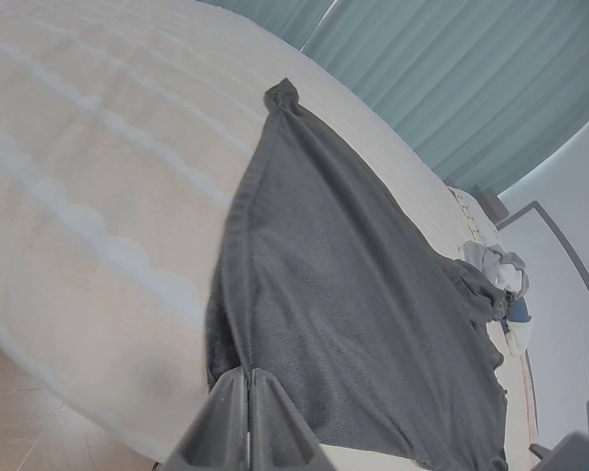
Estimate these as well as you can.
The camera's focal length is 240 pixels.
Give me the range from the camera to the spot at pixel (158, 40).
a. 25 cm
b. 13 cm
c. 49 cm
a
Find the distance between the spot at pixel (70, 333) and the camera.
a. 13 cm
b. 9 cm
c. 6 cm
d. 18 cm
c
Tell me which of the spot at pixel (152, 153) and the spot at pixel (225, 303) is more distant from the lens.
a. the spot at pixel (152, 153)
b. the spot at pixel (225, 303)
a
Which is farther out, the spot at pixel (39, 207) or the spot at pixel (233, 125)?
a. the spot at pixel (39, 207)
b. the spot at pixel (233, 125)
b
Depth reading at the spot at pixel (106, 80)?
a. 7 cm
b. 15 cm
b
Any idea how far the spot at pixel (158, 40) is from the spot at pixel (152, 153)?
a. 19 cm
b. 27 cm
b
